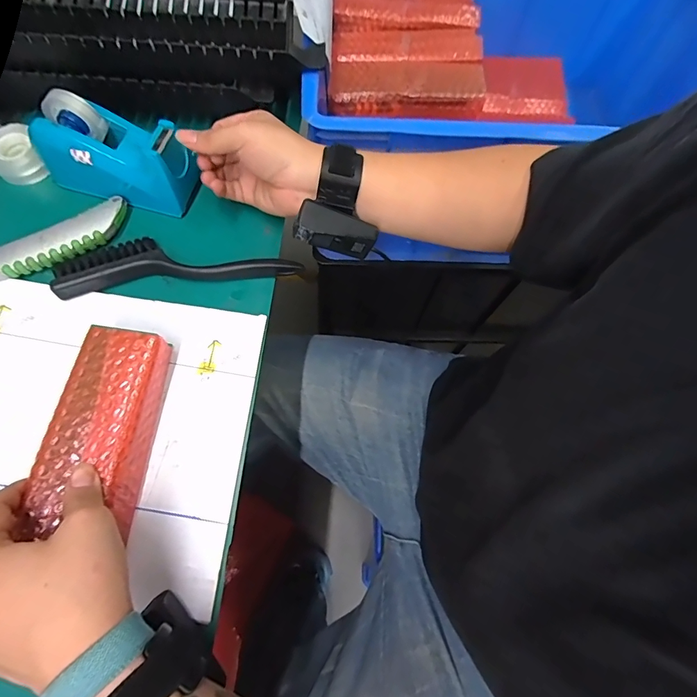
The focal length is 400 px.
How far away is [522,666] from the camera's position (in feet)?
0.755

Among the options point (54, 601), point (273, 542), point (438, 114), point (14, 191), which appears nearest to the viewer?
point (54, 601)

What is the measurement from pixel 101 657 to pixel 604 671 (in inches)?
9.28

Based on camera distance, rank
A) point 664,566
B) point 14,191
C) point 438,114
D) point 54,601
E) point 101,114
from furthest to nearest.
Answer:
point 438,114
point 14,191
point 101,114
point 54,601
point 664,566

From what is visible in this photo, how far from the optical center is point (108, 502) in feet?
0.923

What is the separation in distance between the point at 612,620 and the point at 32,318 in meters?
0.459

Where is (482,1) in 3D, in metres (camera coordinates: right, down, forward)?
(0.205, -0.530, 0.616)

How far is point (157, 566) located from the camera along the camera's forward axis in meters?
0.299

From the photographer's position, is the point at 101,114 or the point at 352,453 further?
the point at 352,453

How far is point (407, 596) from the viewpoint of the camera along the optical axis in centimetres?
46.7

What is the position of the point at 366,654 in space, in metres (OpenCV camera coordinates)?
(0.021, 0.359, 0.475)

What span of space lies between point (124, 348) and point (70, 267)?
0.382ft

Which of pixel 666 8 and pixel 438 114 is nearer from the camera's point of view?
pixel 438 114

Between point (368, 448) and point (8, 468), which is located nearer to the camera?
point (8, 468)

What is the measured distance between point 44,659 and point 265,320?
0.262m

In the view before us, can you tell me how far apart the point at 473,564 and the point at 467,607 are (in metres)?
0.036

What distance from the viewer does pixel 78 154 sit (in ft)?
1.183

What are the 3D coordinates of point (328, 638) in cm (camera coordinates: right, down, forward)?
(-2.7, 39.1, 54.5)

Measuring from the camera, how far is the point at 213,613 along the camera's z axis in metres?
0.293

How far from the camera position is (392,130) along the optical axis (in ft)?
1.250

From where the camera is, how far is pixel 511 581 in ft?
0.798

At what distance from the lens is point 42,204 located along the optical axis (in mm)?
437

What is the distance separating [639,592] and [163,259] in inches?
15.72
